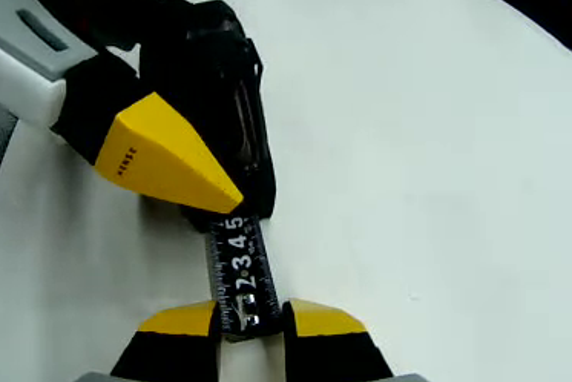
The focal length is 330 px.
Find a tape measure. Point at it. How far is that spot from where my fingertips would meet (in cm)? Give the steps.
Where the fingertips would meet: at (252, 299), depth ≈ 12.5 cm
Tape measure: at (241, 283), depth ≈ 11.5 cm
Forward = object depth - fingertip depth = 11.5 - 12.5 = -1.0 cm
Right of the fingertips ≈ -0.4 cm
Down from the fingertips ≈ -1.2 cm
Straight-line distance = √(forward² + right² + down²) = √((-1.0)² + (-0.4)² + (-1.2)²) = 1.6 cm
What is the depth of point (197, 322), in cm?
8.7
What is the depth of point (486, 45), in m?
0.233
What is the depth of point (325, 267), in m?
0.133
